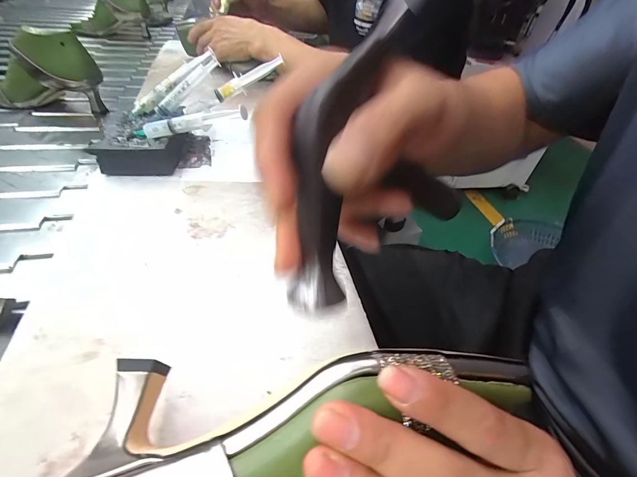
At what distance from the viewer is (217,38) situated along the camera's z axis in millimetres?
612

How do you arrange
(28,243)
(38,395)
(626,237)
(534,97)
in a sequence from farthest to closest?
1. (28,243)
2. (534,97)
3. (626,237)
4. (38,395)

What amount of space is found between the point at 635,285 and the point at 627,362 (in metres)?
0.050

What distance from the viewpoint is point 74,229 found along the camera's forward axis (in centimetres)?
36.9

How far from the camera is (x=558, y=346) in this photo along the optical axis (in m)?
0.263

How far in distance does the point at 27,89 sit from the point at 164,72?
0.228 m

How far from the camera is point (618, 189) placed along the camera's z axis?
0.733 feet

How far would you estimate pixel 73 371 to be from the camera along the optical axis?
20.4 cm

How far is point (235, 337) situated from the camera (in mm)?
238

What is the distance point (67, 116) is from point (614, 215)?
78.5 cm

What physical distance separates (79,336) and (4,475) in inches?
3.13

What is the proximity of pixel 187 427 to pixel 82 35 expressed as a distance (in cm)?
124.7

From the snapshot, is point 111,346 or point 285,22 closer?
point 111,346

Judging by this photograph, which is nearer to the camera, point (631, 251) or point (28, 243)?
point (631, 251)

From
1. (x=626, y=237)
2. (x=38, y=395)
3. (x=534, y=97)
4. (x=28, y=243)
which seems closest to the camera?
(x=38, y=395)

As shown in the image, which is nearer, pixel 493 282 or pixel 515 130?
pixel 515 130

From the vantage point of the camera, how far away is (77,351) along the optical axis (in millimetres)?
213

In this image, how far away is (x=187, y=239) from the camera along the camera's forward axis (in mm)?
300

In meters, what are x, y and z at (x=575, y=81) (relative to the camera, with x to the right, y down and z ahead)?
(0.216, -0.132, 0.266)

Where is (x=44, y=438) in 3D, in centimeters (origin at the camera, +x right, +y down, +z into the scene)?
(-15.3, 11.2, 17.7)

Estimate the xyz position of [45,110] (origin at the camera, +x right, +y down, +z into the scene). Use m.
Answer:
(-0.508, -0.238, 0.590)

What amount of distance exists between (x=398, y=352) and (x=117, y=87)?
2.781 ft

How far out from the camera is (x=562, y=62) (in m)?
0.277
